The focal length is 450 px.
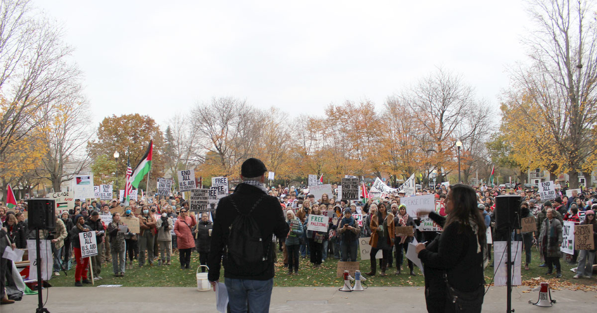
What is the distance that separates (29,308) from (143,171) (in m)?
13.5

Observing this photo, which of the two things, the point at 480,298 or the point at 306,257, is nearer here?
the point at 480,298

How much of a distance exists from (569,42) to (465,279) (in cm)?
2911

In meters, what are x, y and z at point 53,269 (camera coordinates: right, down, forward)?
(-7.35, 3.38, 13.44)

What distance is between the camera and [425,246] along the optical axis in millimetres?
4223

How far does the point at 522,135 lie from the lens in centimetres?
3022

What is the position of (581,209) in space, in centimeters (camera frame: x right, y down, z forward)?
(1024, 193, 1619)

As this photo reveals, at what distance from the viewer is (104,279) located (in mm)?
12266

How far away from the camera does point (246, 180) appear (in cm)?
424

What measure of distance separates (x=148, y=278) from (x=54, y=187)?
30.0m

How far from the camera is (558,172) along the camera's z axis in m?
29.8

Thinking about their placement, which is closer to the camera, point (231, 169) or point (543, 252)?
point (543, 252)

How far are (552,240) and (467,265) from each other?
920 cm

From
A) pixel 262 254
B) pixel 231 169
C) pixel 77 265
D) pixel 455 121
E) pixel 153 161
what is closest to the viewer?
pixel 262 254

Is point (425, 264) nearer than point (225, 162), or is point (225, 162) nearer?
point (425, 264)

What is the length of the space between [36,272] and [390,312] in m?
7.67

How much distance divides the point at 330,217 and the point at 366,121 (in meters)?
26.5

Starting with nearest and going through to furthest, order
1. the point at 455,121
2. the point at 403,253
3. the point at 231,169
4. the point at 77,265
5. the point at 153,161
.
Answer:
the point at 77,265 → the point at 403,253 → the point at 455,121 → the point at 231,169 → the point at 153,161

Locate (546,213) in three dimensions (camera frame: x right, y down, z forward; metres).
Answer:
(6.75, 1.55, 12.20)

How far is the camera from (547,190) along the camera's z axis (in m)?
18.2

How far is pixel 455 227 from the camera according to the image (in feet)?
12.6

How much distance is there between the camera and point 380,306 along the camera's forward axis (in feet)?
27.8

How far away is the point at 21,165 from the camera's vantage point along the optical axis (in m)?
24.1
